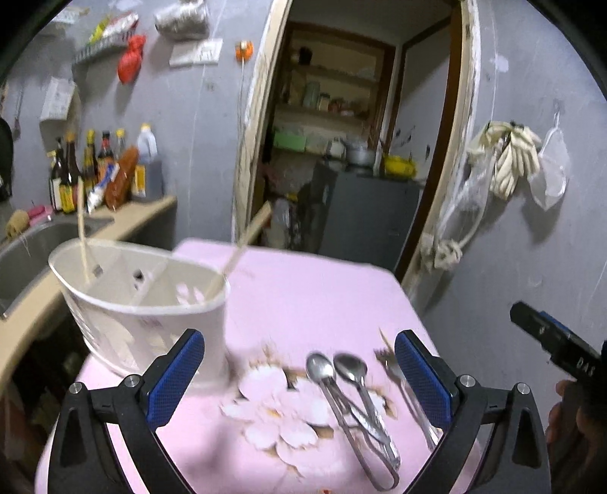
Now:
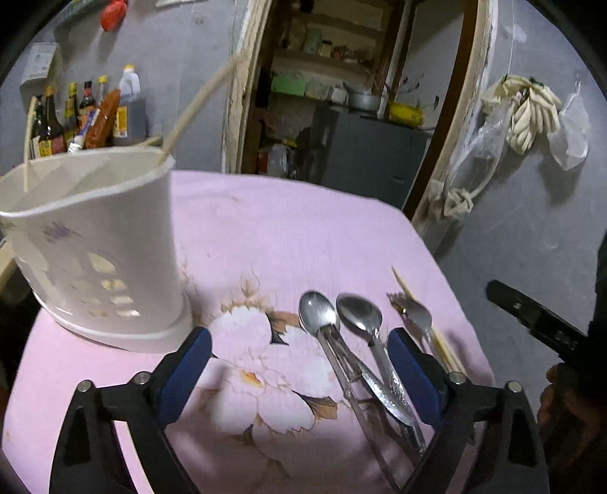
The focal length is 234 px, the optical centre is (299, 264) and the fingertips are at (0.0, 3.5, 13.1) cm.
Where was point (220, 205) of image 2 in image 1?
[242, 280]
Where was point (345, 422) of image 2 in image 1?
[339, 441]
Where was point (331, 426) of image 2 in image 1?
[330, 443]
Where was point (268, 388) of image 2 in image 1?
[286, 419]
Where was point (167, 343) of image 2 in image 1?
[212, 390]
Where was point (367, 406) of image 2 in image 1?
[355, 430]
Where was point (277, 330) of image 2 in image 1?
[290, 380]
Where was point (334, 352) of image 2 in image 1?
[331, 395]
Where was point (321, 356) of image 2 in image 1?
[322, 397]
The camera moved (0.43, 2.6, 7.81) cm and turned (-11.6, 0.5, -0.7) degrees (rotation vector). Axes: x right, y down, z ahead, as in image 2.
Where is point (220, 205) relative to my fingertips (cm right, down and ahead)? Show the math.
In image 1: (242, 280)
Lens distortion: too large to triangulate
Depth by eye: about 27.8 cm
Right of the camera: about -10.0 cm
Down from the camera: about -7.6 cm
From the fingertips = (right, down, depth) - fingertips = (-10.0, -7.6, 27.8) - (0.0, 3.5, 13.1) = (-10.0, -11.1, 14.7) cm
Between the fingers? no
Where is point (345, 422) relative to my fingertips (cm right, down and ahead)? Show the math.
In image 1: (339, 441)
Lens distortion: too large to triangulate
Depth by eye: about 12.8 cm
Right of the camera: about 3.0 cm
Down from the camera: about 10.5 cm
From the fingertips = (right, down, depth) - fingertips = (3.0, 10.5, 12.8) - (0.0, 3.5, 13.1) = (3.0, 7.0, -0.3) cm
Between the fingers? no
